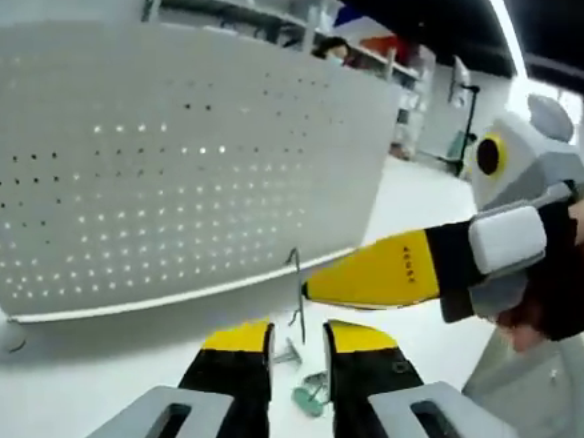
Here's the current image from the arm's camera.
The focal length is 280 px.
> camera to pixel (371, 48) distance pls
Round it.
333 centimetres.
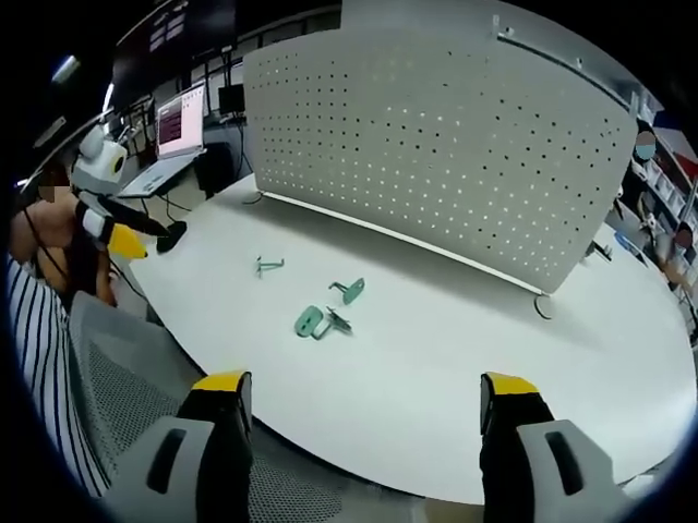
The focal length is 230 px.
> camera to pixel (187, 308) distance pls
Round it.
29 centimetres.
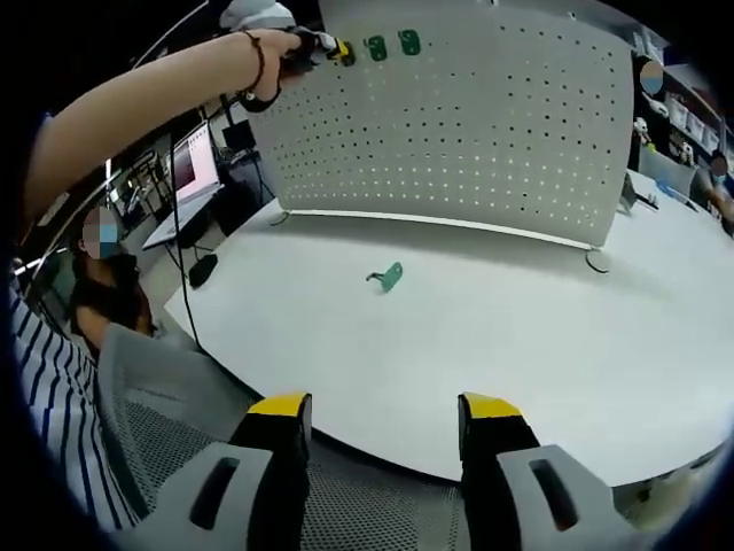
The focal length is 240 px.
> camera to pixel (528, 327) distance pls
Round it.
24 centimetres.
